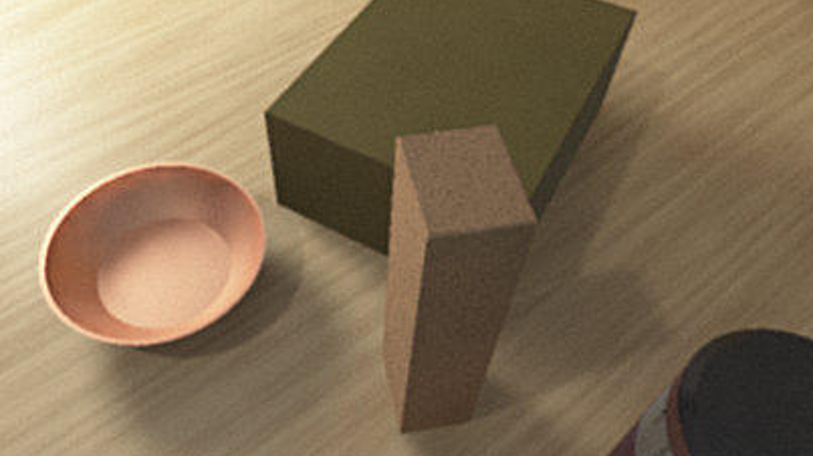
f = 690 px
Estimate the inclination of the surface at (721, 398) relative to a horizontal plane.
Around 0°.
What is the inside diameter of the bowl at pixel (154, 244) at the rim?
Around 11.1 cm.
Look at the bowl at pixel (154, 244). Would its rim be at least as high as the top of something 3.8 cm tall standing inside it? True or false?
False.
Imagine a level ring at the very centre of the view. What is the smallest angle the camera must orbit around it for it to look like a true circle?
Around 37°.
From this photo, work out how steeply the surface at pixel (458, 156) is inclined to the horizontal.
Around 0°.
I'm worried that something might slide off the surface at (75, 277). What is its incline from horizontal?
Around 45°.
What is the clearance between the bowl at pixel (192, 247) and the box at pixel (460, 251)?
Around 6.9 cm.
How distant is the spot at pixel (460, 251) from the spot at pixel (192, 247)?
Around 21.3 cm.
